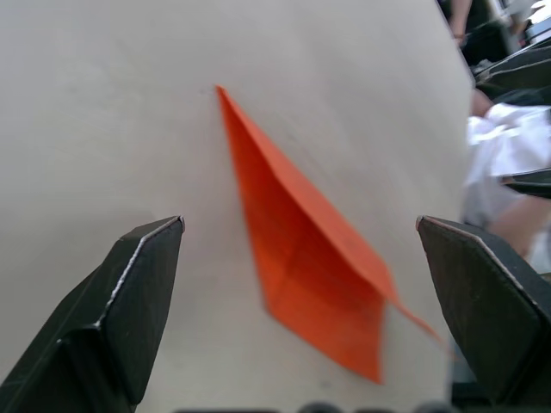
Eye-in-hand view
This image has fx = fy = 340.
<question>From this vantage point, how far off is the spot at x=164, y=231? Reply in plain English.</question>
<answer>About 85 millimeters.</answer>
<question>Depth estimate for the spot at x=122, y=58, please. Reply in plain English.</question>
<answer>127 millimeters, roughly.</answer>
<question>200 millimeters: is the spot at x=237, y=264 farther than that from the camera?</question>
<answer>nope</answer>
